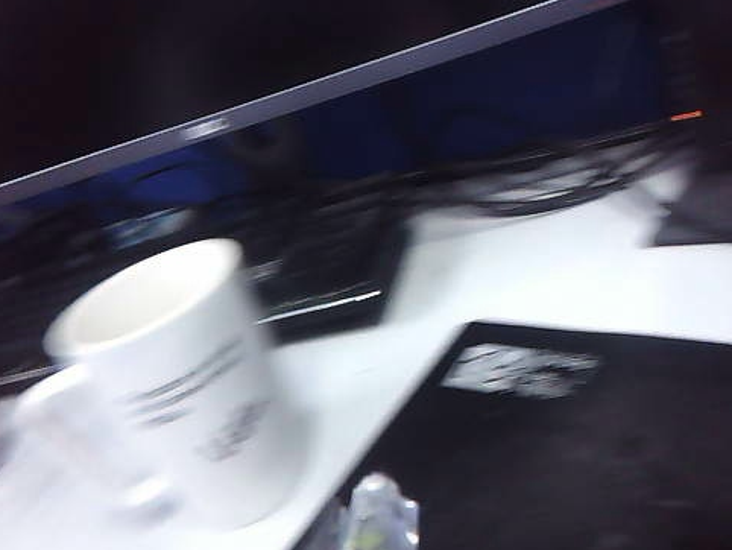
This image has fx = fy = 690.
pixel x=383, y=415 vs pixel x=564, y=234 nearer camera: pixel x=383, y=415
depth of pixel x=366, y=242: 0.478 meters
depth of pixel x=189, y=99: 0.502 meters
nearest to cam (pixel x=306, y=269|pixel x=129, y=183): pixel x=306, y=269
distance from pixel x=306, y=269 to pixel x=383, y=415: 0.133 meters
